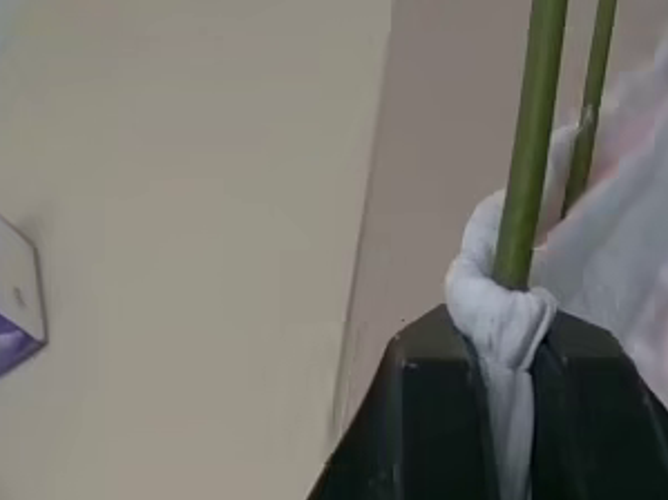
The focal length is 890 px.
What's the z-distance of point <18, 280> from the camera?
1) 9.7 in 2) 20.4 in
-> 2
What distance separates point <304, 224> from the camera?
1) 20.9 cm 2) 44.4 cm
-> 2
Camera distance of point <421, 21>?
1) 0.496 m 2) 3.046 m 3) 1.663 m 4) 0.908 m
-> 1
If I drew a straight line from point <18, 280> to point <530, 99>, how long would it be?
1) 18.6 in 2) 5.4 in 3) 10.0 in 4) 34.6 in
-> 1
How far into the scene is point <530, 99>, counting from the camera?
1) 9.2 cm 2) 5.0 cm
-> 1
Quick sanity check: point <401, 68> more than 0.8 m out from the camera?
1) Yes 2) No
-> 2
